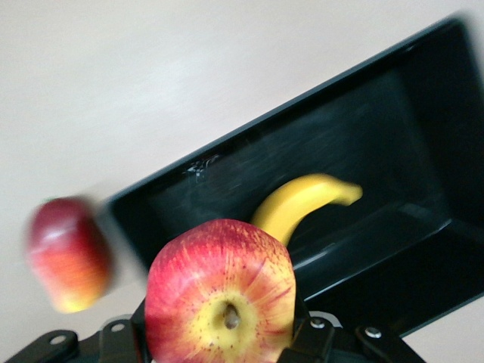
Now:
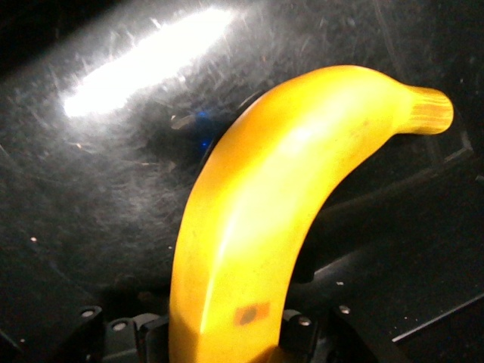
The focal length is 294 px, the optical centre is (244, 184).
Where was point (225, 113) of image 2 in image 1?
[286, 176]
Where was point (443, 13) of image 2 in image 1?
[363, 145]
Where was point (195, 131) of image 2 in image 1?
[275, 183]
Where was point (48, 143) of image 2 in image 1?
[224, 185]
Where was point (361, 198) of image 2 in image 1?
[336, 210]
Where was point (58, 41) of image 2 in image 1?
[234, 152]
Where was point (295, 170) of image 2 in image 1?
[313, 198]
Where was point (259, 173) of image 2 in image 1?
[302, 198]
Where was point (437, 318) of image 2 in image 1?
[370, 266]
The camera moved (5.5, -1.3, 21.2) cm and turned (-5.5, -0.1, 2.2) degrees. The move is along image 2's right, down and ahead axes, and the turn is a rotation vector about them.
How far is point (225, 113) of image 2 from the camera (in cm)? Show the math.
Match in image 1: (286, 176)
Lens distortion: small
Corrected for the turn = (286, 176) rotated by (5.5, 0.1, -2.2) degrees = (286, 146)
Disparity in x = 286 - 225 = 61 px
Pixels from centre = 286 - 244 = 42 px
Depth = (focal length * move right - pixels from centre * move ahead) / disparity = (294 * 5.5 - 42 * 21.2) / 61 = (1617 - 890.4) / 61 = 726.6 / 61 = 11.9 cm
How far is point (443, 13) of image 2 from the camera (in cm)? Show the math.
Match in image 1: (363, 145)
Lens distortion: small
Corrected for the turn = (363, 145) rotated by (5.5, 0.1, -2.2) degrees = (364, 111)
Disparity in y = 111 - 13 = 98 px
Pixels from centre = 111 - 184 = -73 px
Depth = (focal length * move down - pixels from centre * move ahead) / disparity = (294 * (-1.3) - (-73) * 21.2) / 98 = (-382.2 - (-1547.6)) / 98 = 1165.4 / 98 = 11.9 cm
